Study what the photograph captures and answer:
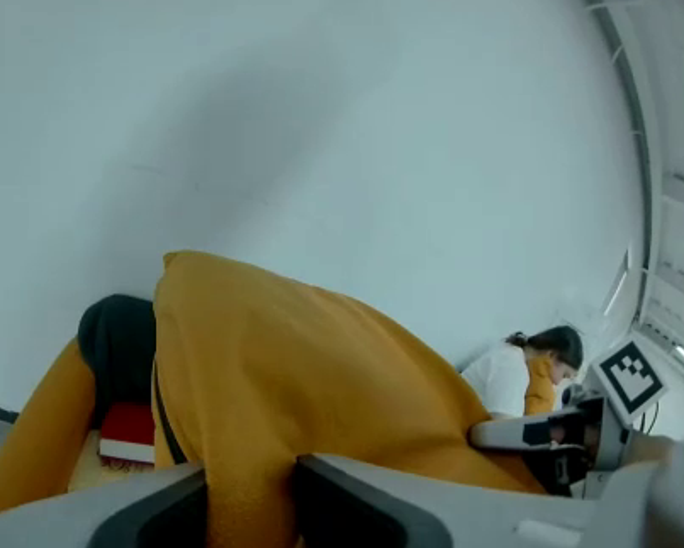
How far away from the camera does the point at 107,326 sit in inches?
15.17

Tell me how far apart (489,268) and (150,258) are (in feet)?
3.517

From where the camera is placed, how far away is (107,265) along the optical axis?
401mm

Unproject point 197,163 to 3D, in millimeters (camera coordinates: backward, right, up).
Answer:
(-452, -268, 234)

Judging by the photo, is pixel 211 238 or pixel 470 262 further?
pixel 470 262

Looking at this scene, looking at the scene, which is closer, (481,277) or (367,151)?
(367,151)

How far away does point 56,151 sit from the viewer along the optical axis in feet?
0.971

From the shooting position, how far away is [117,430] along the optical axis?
11.89 inches

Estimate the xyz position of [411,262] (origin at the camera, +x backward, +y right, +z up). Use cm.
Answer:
(-77.5, 20.0, 3.6)

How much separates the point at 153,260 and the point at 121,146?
0.802 feet

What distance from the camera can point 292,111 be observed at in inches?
20.18

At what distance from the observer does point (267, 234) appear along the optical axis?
1.840 ft

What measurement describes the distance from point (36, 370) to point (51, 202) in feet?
1.494

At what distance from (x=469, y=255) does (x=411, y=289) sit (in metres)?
0.254

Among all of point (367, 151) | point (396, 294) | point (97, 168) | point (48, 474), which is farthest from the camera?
point (396, 294)

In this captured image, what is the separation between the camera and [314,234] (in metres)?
0.614

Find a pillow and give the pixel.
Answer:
(282, 396)

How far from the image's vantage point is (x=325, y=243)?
0.633m
